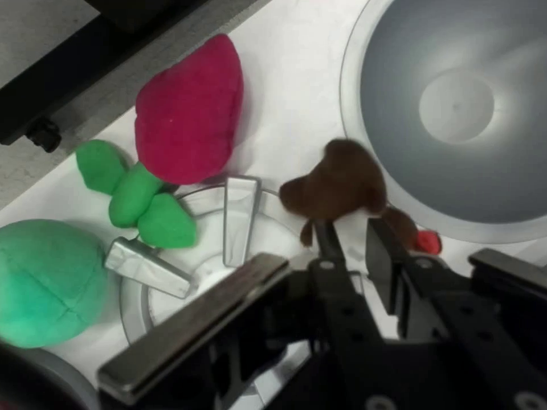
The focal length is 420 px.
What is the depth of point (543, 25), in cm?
22.1
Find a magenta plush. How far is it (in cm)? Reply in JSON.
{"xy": [189, 110], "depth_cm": 19.8}
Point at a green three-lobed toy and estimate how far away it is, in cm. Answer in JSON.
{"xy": [134, 196], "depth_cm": 23.2}
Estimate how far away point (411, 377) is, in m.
0.084
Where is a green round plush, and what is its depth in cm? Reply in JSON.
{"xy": [41, 282], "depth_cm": 19.7}
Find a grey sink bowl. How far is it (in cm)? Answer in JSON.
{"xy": [488, 187], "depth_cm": 22.9}
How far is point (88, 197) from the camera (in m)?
0.257
